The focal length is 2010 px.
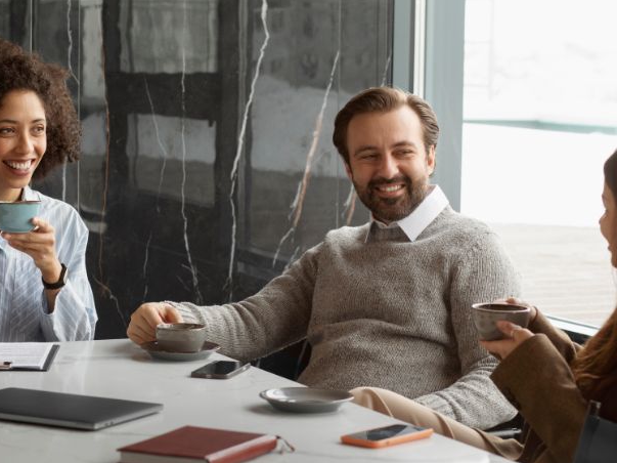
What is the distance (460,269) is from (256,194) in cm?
269

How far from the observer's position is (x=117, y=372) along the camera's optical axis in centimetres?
413

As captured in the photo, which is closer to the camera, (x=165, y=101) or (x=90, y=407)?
(x=90, y=407)

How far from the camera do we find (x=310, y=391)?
3.61m

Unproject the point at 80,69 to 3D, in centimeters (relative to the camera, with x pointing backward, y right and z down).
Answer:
(-701, -80, -57)

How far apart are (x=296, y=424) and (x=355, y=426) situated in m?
0.10

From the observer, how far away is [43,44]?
22.6 ft

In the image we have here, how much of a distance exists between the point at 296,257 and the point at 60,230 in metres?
2.41

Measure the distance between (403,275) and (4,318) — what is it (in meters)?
1.07

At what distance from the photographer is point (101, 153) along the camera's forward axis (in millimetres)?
7123

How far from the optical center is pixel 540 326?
4223 mm

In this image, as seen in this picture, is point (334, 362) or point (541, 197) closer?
point (334, 362)

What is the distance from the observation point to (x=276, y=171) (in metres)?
7.66

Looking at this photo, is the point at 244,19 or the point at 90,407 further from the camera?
the point at 244,19

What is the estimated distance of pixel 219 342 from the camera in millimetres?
5145

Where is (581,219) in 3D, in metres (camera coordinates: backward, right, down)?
(-6.53, 0.89, -0.04)

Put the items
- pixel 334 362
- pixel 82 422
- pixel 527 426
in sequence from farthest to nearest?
1. pixel 334 362
2. pixel 527 426
3. pixel 82 422

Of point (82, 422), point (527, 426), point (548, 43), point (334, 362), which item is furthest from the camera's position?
point (548, 43)

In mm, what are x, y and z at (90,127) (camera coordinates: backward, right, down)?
(-7074, -769, -366)

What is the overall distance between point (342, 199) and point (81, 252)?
98.6 inches

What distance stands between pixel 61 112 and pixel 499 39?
208cm

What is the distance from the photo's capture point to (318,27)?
25.1 ft

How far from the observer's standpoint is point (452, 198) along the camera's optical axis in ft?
25.9
